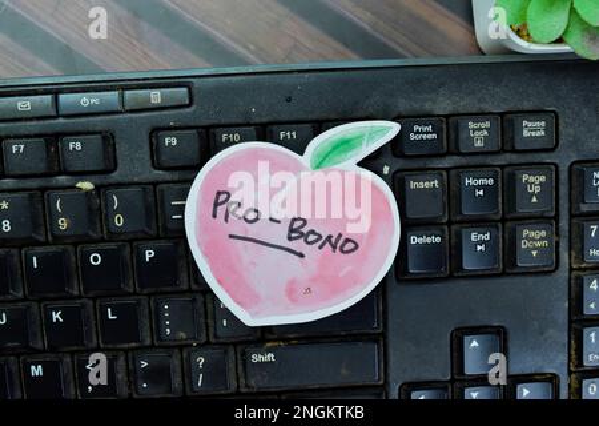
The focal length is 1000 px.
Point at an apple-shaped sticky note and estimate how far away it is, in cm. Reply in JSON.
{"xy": [294, 225], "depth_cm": 34.5}
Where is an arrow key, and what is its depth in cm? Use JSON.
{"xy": [477, 352], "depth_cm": 35.1}
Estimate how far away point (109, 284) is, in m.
0.343
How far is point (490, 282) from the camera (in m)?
0.348
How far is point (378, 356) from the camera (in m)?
0.352
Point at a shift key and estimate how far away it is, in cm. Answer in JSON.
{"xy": [312, 365], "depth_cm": 35.3}
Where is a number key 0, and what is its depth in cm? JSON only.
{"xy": [129, 212], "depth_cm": 34.0}
